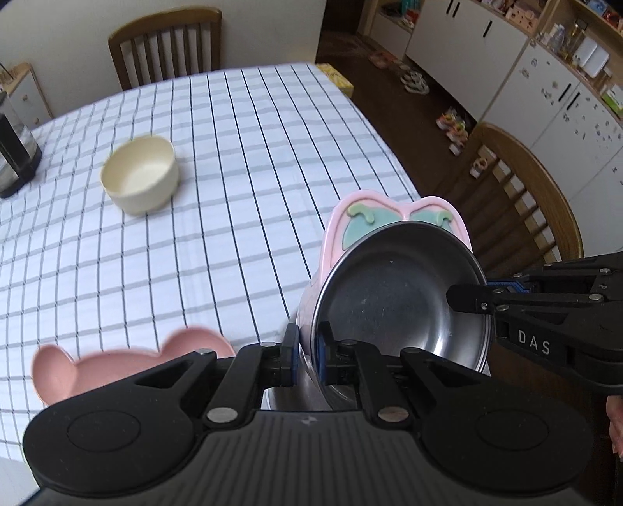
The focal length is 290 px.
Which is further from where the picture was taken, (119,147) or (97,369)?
(119,147)

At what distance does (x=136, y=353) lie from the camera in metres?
0.216

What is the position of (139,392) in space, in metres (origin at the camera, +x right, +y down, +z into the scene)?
(-0.044, 0.035, 0.061)

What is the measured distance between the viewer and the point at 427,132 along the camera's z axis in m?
1.720

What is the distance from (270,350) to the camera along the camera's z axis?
0.104 metres

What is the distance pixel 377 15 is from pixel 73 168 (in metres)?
2.979

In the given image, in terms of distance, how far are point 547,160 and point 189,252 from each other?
184.6cm

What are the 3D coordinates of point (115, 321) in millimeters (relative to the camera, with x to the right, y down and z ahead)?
(-224, 72, 278)

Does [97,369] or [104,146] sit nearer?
[97,369]

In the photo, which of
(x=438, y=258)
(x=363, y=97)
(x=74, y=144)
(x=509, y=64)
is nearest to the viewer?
(x=438, y=258)

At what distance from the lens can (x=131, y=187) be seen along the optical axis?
35.8 cm

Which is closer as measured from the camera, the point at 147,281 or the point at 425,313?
the point at 425,313

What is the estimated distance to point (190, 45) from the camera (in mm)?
861

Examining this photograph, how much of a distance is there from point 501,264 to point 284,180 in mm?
704

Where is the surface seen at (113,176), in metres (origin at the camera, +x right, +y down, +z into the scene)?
(-0.270, -0.114, 0.326)

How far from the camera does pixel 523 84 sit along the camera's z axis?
1.135m

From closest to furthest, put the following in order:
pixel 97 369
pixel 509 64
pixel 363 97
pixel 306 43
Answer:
pixel 97 369, pixel 306 43, pixel 509 64, pixel 363 97

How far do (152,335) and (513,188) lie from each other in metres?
1.967

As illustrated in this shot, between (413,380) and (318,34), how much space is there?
1409 millimetres

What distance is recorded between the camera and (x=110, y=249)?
31.4 cm

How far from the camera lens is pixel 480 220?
0.749m

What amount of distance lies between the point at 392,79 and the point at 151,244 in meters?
2.384

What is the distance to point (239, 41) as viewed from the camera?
93.9 cm
